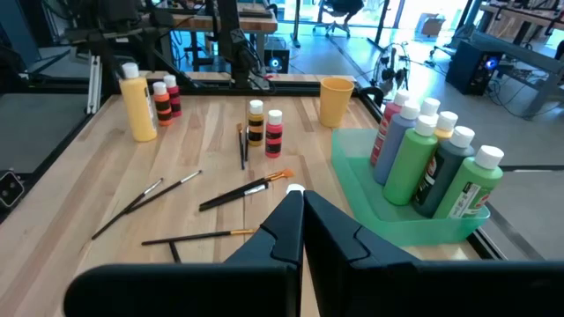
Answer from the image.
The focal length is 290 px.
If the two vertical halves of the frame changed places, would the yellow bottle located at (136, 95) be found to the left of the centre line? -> No
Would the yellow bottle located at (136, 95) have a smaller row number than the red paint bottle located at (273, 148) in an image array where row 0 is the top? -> Yes
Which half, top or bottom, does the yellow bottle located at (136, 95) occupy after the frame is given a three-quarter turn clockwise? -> Bottom
